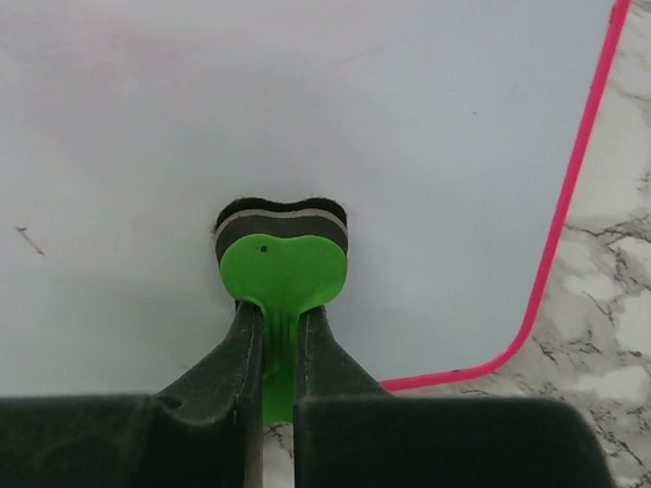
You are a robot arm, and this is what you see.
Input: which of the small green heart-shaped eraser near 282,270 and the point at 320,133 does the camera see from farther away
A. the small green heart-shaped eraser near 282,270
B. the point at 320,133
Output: B
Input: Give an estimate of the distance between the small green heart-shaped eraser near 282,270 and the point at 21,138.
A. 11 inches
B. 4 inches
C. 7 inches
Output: C
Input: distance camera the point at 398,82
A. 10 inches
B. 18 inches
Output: A
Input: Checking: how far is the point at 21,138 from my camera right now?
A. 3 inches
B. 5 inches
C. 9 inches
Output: C
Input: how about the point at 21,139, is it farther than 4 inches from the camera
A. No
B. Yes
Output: B
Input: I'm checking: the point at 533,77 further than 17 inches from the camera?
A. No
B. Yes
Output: A
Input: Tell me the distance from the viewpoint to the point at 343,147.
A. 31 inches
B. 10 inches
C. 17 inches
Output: B
